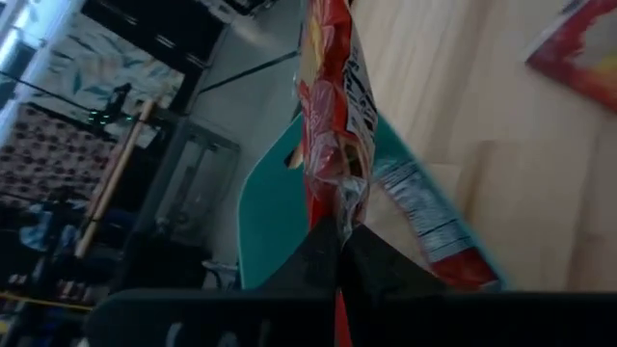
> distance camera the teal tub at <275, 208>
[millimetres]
359
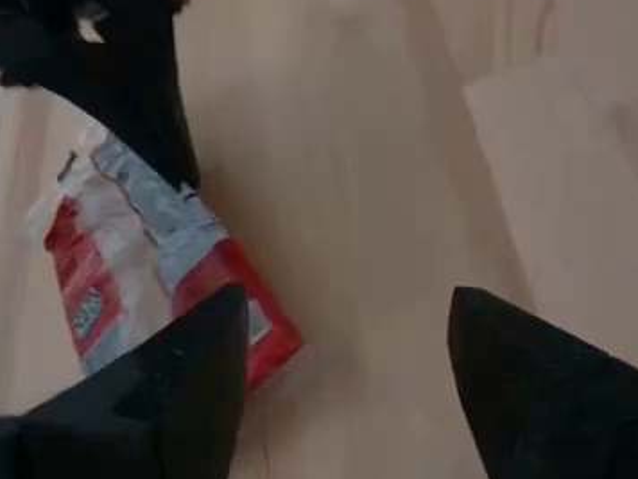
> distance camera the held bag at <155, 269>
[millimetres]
241
